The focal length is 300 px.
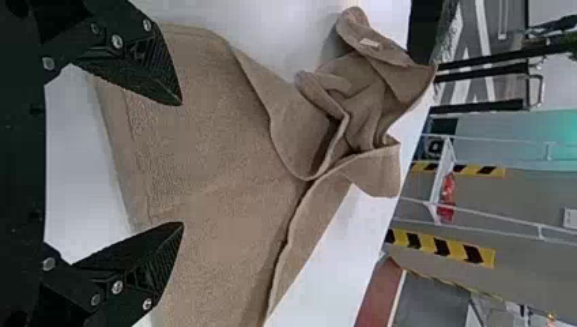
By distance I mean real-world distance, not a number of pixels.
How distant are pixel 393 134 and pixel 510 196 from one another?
1.853m

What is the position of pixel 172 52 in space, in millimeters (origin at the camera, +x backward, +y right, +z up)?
(-243, -100, 91)

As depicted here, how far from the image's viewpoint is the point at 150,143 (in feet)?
0.772

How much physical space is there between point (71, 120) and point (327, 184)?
0.289 metres

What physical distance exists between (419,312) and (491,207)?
1.952 meters

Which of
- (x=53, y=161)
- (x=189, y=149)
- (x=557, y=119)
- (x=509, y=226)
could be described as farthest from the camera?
(x=557, y=119)

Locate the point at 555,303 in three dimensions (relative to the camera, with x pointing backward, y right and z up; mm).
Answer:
(-1864, 1667, -893)

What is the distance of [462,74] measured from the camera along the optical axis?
2120mm

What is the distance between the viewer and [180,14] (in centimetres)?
24.8

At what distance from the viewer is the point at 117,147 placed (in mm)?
220

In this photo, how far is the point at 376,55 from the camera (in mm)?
355

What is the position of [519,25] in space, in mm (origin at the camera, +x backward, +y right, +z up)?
(-6747, 5211, 3156)

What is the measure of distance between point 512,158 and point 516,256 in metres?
0.698

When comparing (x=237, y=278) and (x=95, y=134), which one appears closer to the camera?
(x=95, y=134)

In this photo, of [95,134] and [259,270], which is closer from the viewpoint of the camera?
[95,134]

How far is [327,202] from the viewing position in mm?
401

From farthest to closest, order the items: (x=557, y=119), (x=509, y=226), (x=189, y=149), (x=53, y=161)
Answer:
(x=557, y=119)
(x=509, y=226)
(x=189, y=149)
(x=53, y=161)

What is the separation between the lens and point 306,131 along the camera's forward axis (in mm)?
356

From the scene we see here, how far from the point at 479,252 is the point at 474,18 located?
434.2cm

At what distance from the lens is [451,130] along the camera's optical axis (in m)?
2.552

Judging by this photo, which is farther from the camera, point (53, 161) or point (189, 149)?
point (189, 149)

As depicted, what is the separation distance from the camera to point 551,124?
6.890ft

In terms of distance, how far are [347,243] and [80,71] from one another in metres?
0.412
